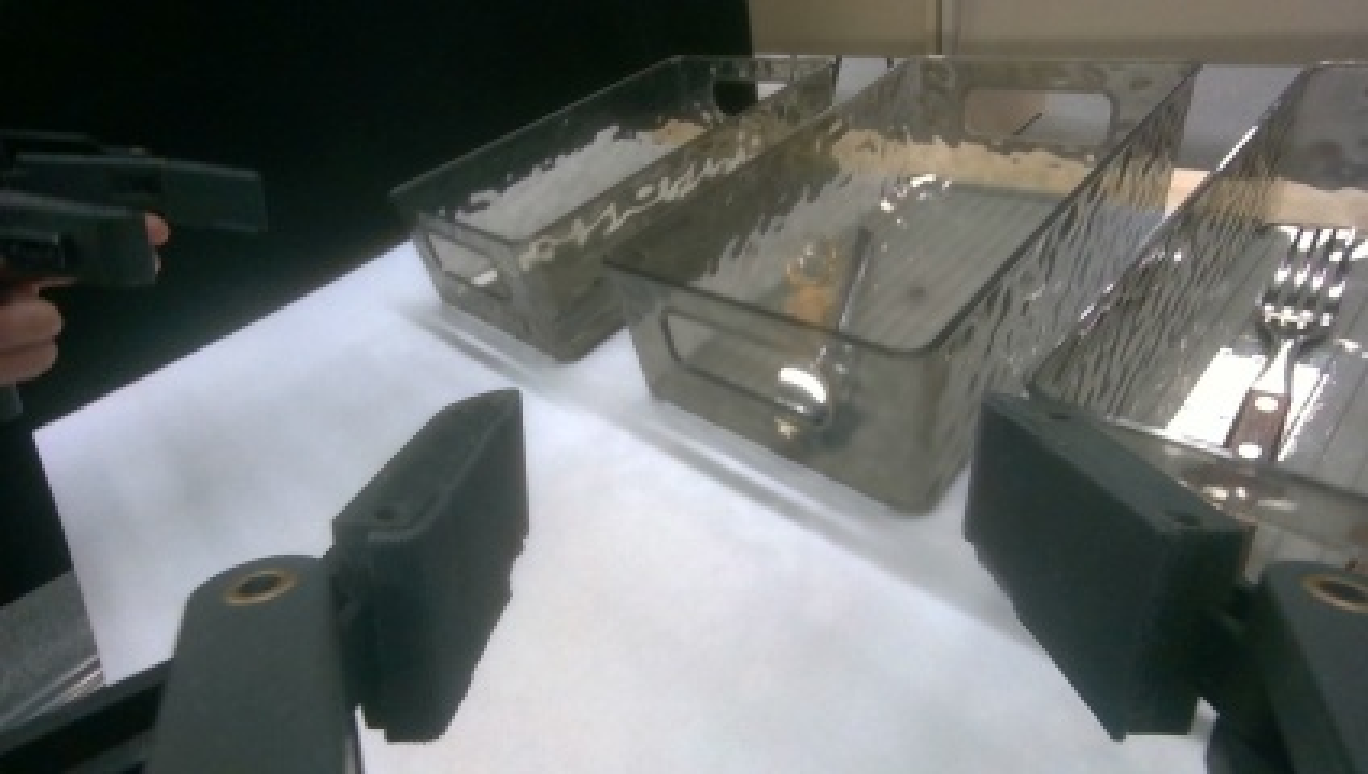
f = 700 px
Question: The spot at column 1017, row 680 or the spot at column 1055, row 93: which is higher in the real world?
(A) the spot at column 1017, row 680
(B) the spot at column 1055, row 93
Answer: (B) the spot at column 1055, row 93

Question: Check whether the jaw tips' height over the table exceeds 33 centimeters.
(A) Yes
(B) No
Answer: (B) No

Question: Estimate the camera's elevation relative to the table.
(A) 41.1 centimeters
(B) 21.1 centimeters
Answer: (B) 21.1 centimeters

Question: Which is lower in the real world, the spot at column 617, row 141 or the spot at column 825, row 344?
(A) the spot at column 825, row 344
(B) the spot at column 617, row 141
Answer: (B) the spot at column 617, row 141

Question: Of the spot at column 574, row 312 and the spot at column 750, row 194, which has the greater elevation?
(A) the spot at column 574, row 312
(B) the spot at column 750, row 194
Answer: (B) the spot at column 750, row 194

